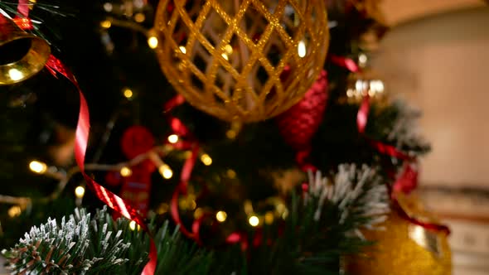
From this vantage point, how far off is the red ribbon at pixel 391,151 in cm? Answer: 54.7cm.
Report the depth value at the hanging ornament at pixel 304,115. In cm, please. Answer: 54.1cm.
